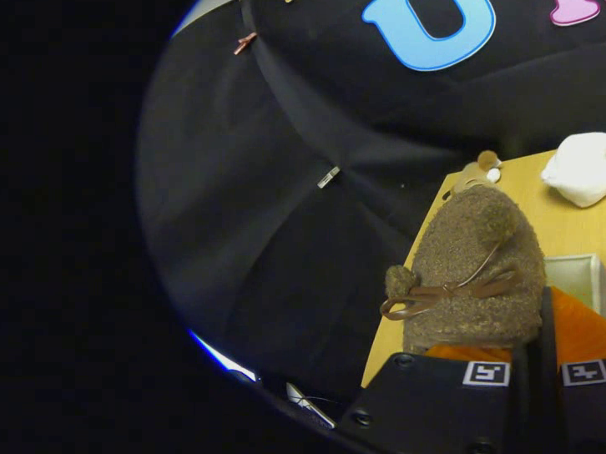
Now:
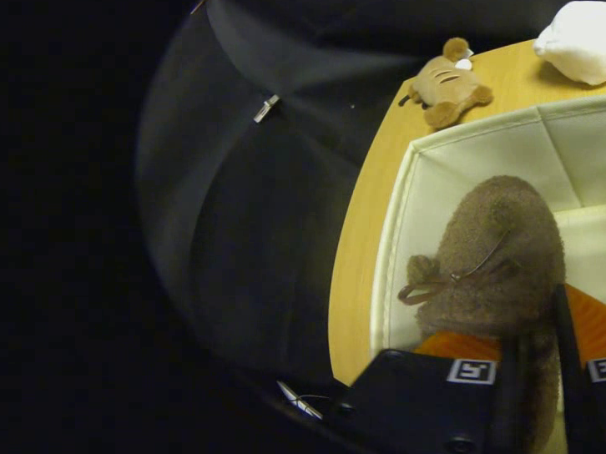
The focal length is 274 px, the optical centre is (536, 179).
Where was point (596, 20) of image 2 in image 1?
[586, 156]
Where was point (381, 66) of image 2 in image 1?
[428, 157]
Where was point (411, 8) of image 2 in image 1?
[452, 116]
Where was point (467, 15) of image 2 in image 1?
[497, 124]
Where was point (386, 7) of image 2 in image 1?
[431, 111]
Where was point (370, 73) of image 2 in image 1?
[418, 161]
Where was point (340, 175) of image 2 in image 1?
[386, 240]
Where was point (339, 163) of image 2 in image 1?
[386, 230]
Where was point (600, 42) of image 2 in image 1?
[585, 177]
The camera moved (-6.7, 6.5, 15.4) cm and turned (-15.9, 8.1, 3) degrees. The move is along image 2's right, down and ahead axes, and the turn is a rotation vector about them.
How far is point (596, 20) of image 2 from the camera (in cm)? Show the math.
In image 1: (586, 156)
Lens distortion: too large to triangulate
Depth by eye ~ 30.0 cm
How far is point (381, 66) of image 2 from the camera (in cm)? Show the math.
In image 1: (428, 157)
Lens distortion: too large to triangulate
Depth by eye ~ 58.8 cm
